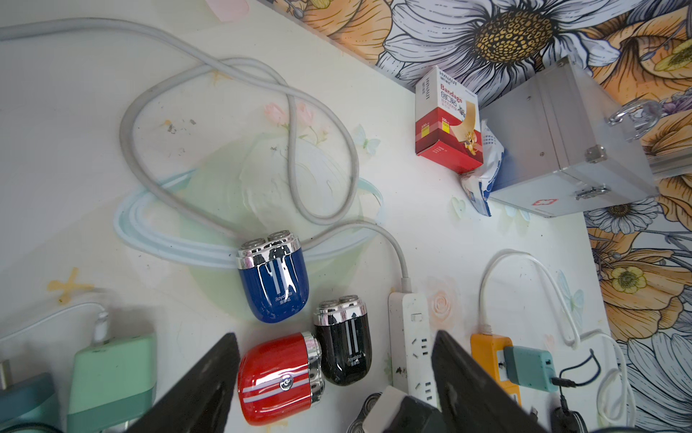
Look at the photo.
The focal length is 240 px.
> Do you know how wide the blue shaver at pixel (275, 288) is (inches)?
Close to 2.1 inches.
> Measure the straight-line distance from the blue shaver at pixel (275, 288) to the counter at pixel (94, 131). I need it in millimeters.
193 millimeters or so.
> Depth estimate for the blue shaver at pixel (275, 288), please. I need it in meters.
The depth is 0.205 meters.
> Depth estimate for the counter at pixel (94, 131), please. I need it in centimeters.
20.1 centimeters, roughly.
